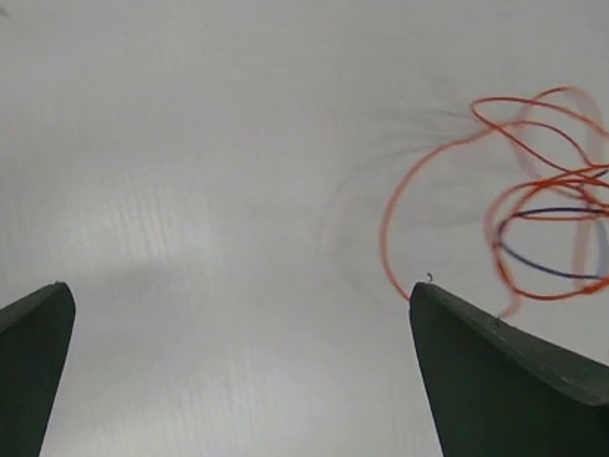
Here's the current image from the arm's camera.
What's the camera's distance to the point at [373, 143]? 13.2 inches
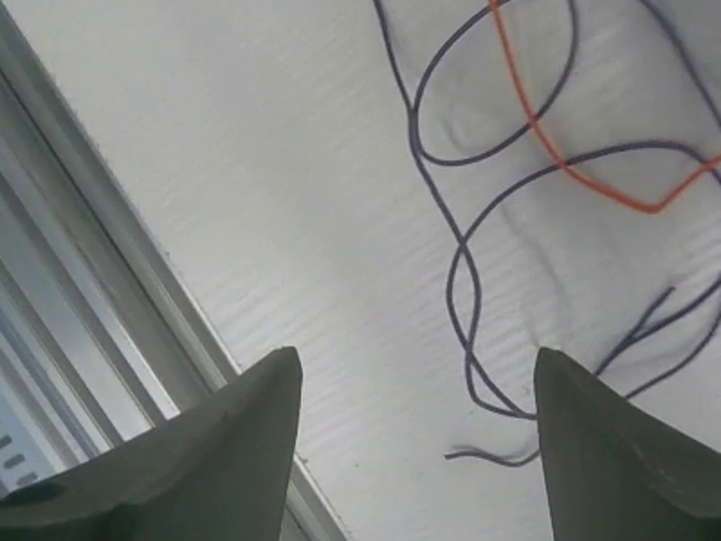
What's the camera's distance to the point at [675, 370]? 8.8 inches
